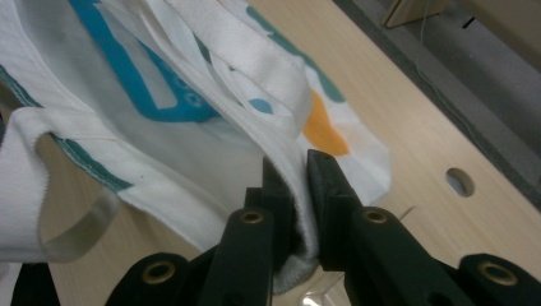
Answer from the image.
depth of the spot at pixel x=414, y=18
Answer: 1.765 metres
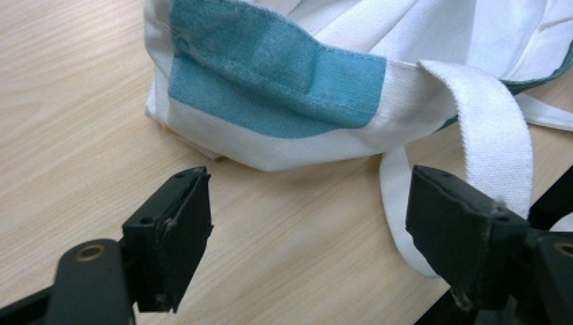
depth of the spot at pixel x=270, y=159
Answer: 0.156 metres
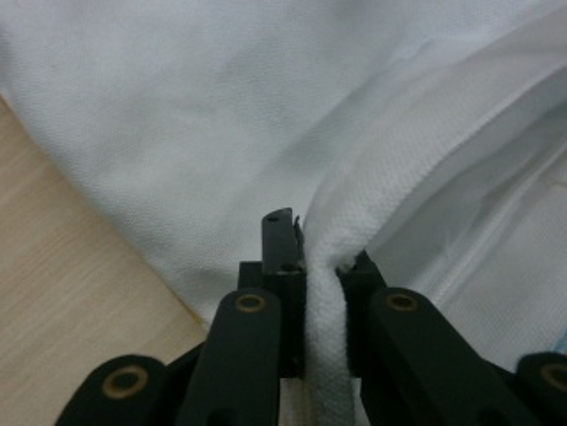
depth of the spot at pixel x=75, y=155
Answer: 0.152 metres
